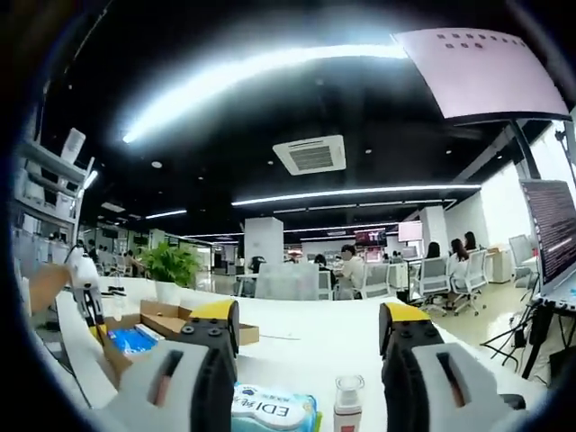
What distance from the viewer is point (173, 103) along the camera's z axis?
5.000 feet

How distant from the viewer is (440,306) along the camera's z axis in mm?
2378

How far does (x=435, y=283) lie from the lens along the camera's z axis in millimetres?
2107

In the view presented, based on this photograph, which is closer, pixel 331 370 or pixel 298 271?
pixel 331 370

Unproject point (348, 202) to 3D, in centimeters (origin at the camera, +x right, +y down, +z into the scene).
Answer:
(112.8, -42.5, 458.1)

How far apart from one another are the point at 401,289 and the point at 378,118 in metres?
2.980

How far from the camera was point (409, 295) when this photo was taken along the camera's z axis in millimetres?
2882

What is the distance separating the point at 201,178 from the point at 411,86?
371.0 cm

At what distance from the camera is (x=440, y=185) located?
3.603 metres

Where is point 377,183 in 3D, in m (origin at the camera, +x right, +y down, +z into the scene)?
(1.543, -0.749, 3.675)

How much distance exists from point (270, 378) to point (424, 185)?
15.040ft

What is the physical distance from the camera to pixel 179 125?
1904 mm

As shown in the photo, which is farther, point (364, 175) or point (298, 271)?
point (364, 175)

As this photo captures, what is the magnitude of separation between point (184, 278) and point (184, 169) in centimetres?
290.8

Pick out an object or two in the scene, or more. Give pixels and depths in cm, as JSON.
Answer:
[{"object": "tabletop", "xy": [306, 337], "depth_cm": 51.5}]

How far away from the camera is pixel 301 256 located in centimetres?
489.2

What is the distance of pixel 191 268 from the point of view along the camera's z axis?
0.808 metres

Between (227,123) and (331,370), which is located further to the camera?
(227,123)
